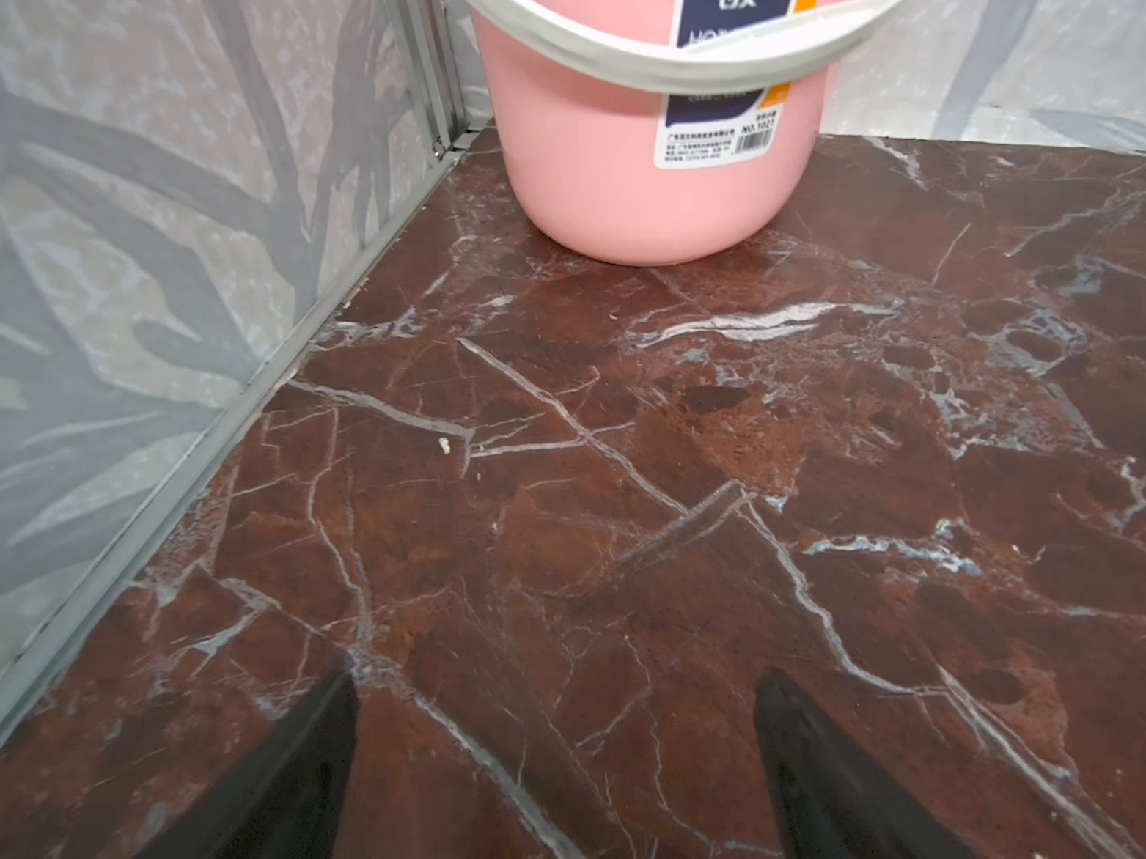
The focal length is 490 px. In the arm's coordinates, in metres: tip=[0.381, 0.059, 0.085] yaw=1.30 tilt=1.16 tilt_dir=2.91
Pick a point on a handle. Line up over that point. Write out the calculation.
Handle: pixel (768, 54)
Where the gripper would land: (573, 753)
Error right in the image ≈ 0.078 m
Error up in the image ≈ 0.173 m
Image right, in the arm's axes = (cos(yaw), sin(yaw)) = (cos(1.30), sin(1.30)) = (0.267, 0.964)
Image up, in the arm's axes = (-sin(yaw), cos(yaw)) = (-0.964, 0.267)
Move = error right × image right + error up × image up = 0.078 × (0.267, 0.964) + 0.173 × (-0.964, 0.267) = (-0.146, 0.121) m
New position = tip + move = (0.381, 0.059) + (-0.146, 0.121) = (0.235, 0.180) m
Length of the move = √((-0.146)² + 0.121²) = 0.190 m
Already lined up (within 0.02 m)? 0.190 ≥ 0.02, so no
